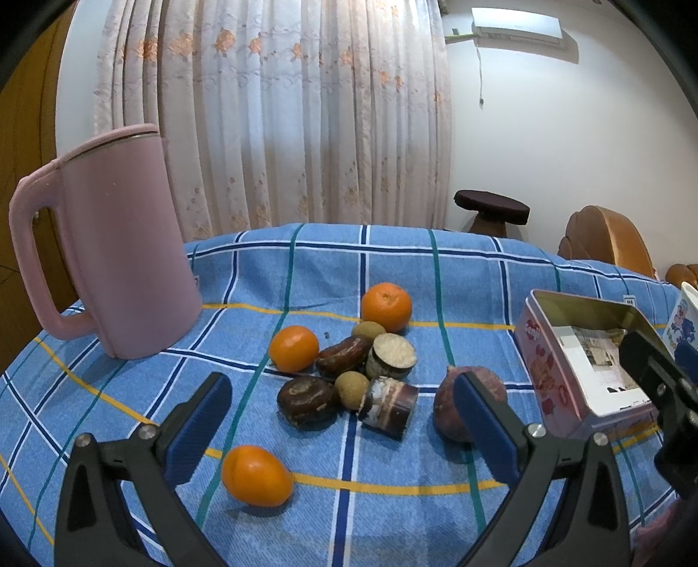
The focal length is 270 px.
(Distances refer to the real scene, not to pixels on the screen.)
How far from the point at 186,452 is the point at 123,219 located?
20.0 centimetres

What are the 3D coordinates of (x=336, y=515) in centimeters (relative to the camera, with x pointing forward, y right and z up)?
(11.0, -0.3, -11.8)

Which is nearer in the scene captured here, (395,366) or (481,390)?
(481,390)

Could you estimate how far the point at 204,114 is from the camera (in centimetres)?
65.5

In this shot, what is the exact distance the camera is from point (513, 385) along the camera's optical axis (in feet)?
0.58

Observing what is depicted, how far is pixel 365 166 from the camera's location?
126.0cm

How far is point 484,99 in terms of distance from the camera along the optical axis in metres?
1.59

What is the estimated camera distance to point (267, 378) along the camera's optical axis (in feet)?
0.64

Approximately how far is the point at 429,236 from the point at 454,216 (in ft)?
7.78

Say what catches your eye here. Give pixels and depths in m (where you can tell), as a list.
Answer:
- orange (386,306): 0.227 m
- tall pink jug (109,266)
- reddish fruit (446,408): 0.140 m

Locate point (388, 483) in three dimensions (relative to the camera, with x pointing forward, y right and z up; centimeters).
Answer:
(12.6, 2.8, -10.8)

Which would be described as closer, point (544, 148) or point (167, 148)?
point (167, 148)

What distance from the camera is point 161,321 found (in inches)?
8.49

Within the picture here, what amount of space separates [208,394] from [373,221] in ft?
5.01

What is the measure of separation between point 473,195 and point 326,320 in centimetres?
197.7

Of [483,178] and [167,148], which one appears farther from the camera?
[483,178]

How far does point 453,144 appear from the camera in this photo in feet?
6.51

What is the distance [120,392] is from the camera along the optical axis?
0.545ft
